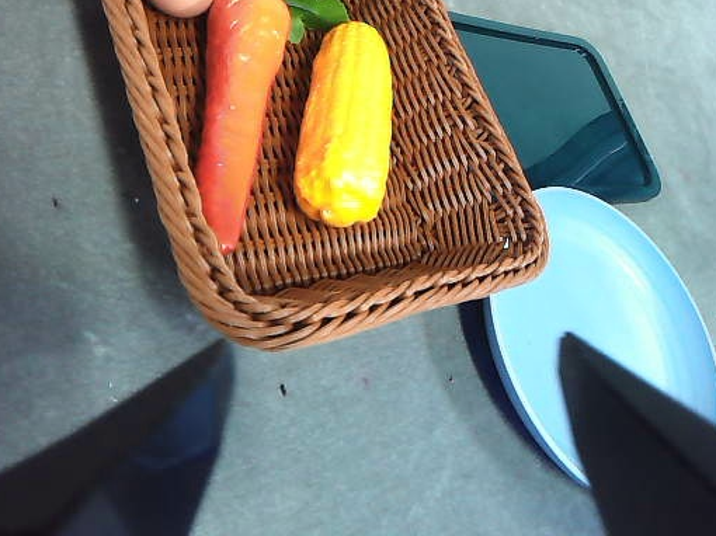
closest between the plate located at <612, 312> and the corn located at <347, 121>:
corn
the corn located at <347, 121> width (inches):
2
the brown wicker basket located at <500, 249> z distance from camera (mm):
333
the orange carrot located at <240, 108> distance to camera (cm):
30
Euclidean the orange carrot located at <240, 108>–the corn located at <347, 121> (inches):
2
